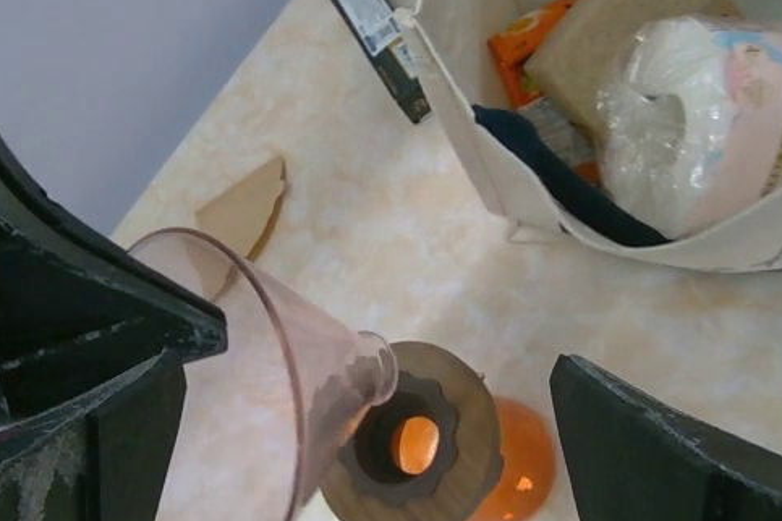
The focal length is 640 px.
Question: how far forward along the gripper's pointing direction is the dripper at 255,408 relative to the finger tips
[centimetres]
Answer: 4.9 centimeters

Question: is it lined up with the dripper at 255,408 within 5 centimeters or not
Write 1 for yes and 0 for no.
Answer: 0

